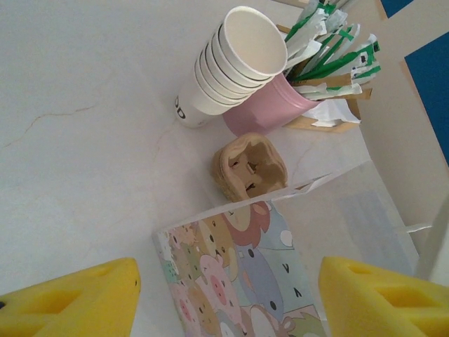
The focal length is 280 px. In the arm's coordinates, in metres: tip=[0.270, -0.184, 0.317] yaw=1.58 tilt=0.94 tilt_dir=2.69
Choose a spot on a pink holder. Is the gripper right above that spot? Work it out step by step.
Pink holder: at (275, 104)
Going straight down, the gripper lands at: (103, 272)
Offset right in the picture ≈ 0.191 m
Offset up in the picture ≈ 0.231 m
Picture right, in the arm's axes = (cos(yaw), sin(yaw)) = (cos(1.58), sin(1.58)) = (-0.009, 1.000)
Picture up, in the arm's axes = (-sin(yaw), cos(yaw)) = (-1.000, -0.009)
Move = offset right × picture right + offset up × picture up = 0.191 × (-0.009, 1.000) + 0.231 × (-1.000, -0.009) = (-0.233, 0.189) m
New position = tip + move = (0.270, -0.184) + (-0.233, 0.189) = (0.037, 0.005) m
Length of the move = √((-0.233)² + 0.189²) = 0.300 m
Lined up (within 0.02 m)? 0.300 ≥ 0.02, so no
